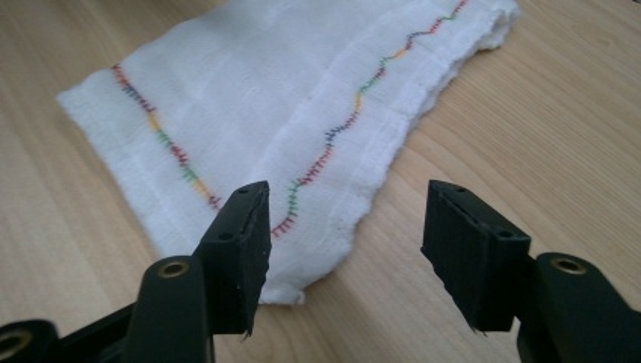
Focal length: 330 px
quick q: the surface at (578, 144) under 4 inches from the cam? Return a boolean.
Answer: false
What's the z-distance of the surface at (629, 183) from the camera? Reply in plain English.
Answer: The distance between the lens and the surface at (629, 183) is 7.1 inches.
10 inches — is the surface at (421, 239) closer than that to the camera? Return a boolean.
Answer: true
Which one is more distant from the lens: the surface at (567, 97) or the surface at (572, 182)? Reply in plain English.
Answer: Out of the surface at (567, 97) and the surface at (572, 182), the one further from the camera is the surface at (567, 97).
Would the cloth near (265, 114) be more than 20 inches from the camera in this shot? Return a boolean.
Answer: false
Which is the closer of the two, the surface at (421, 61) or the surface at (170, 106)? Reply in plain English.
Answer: Looking at the surface at (421, 61) and the surface at (170, 106), the camera sits closer to the surface at (170, 106).
